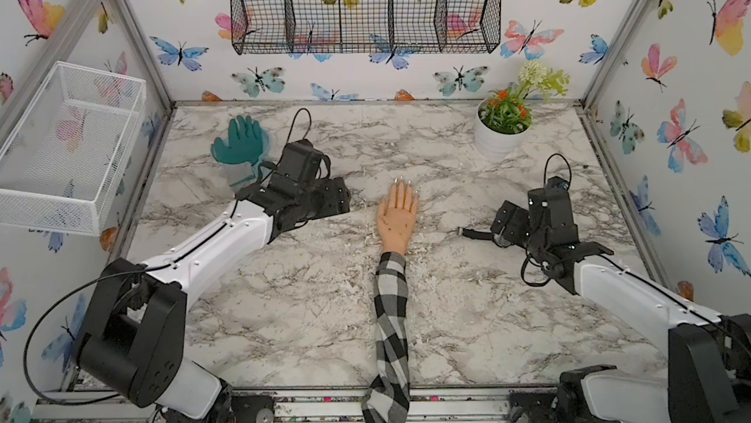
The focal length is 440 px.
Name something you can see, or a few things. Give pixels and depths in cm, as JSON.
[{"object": "black white plaid sleeve", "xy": [391, 385], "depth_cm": 74.5}, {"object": "green rubber glove", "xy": [247, 142], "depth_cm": 113.9}, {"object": "potted plant white pot", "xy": [504, 116], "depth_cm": 99.8}]
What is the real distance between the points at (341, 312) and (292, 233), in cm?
20.8
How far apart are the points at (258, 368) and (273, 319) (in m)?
0.089
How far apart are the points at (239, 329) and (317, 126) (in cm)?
53.5
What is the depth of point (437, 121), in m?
1.198
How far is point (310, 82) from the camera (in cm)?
123.4
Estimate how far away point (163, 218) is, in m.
1.008
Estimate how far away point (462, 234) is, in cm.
97.7
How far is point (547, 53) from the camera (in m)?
1.153
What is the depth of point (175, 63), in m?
1.167
